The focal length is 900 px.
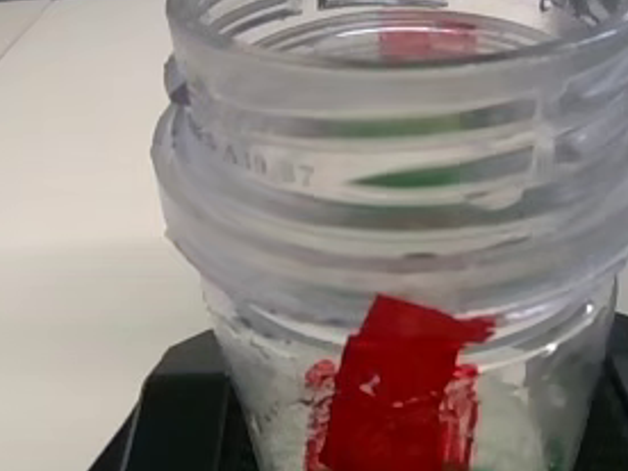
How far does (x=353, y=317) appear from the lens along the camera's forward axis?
0.062 metres

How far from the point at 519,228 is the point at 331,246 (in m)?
0.013

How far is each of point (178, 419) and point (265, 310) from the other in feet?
0.043

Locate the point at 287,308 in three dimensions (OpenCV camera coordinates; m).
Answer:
(-0.002, 0.005, 0.064)

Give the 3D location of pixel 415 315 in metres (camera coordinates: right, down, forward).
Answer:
(0.007, 0.005, 0.061)

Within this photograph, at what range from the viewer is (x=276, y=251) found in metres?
0.061

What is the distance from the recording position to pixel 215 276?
0.218 ft

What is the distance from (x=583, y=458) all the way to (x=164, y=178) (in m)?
0.041

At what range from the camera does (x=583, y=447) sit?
75 mm

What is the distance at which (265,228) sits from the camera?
6.1 cm

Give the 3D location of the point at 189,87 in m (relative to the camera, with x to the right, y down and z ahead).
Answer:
(-0.009, -0.010, 0.063)

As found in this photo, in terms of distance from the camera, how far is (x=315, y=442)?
69mm

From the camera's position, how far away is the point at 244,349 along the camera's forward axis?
0.069 metres

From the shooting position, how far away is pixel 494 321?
63 mm

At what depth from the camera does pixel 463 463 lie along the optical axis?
0.221ft
